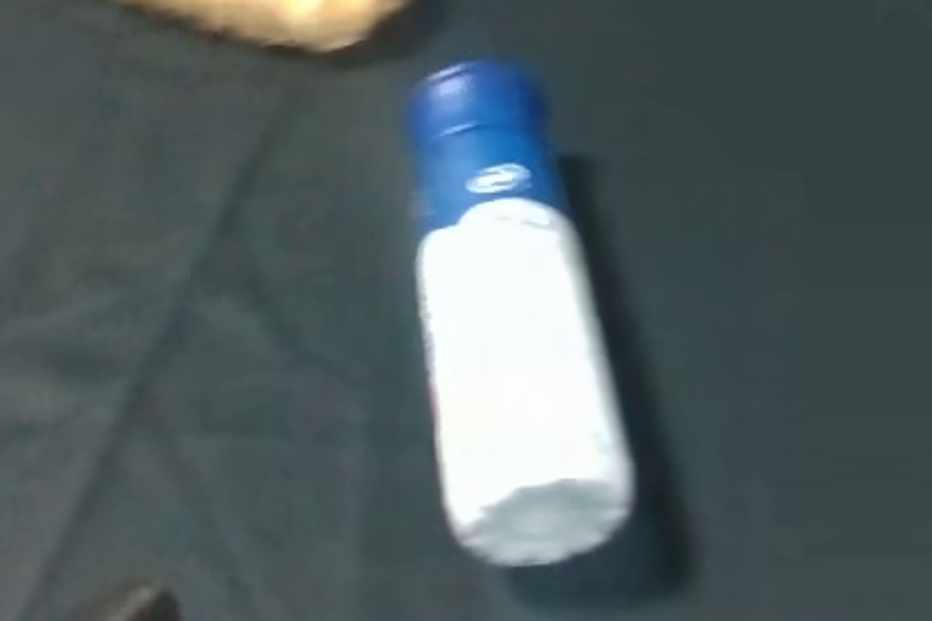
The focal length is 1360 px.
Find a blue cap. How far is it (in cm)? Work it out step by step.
Pixel: (463, 98)
Edges: (409, 107), (540, 95)
Apparent size = sqrt((540 - 409)^2 + (107 - 95)^2) = 132 px
True size: about 4.4 cm
Distance = focal length * true size / apparent size = 1360 * 4.4 / 132 = 45.3 cm
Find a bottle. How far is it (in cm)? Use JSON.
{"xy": [534, 461], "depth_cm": 35.4}
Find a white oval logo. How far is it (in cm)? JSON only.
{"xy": [504, 177], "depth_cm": 42.1}
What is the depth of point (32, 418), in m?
0.44
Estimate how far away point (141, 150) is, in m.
0.52
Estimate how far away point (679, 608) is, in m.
0.38
